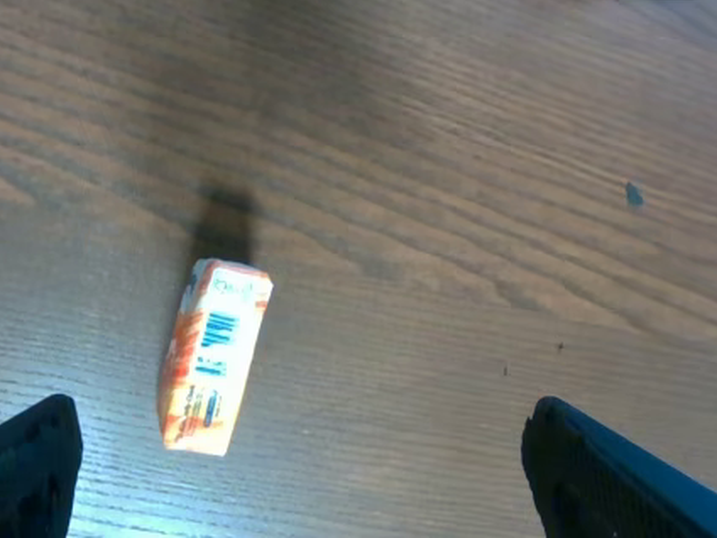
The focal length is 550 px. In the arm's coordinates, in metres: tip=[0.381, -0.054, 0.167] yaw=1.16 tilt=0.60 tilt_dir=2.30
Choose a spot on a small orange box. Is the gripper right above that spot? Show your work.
Small orange box: pixel (229, 291)
Where the gripper would land: (209, 344)
Gap right in the image ≈ 0.006 m
Gap up in the image ≈ 0.020 m
Image right, in the arm's axes = (cos(yaw), sin(yaw)) = (cos(1.16), sin(1.16)) = (0.399, 0.917)
Image up, in the arm's axes = (-sin(yaw), cos(yaw)) = (-0.917, 0.399)
Move = gap right × image right + gap up × image up = 0.006 × (0.399, 0.917) + 0.020 × (-0.917, 0.399) = (-0.016, 0.013) m
Target = tip + move = (0.381, -0.054) + (-0.016, 0.013) = (0.365, -0.041) m
Distance to move = √((-0.016)² + 0.013²) = 0.021 m
Lined up (within 0.02 m)? 0.021 ≥ 0.02, so no
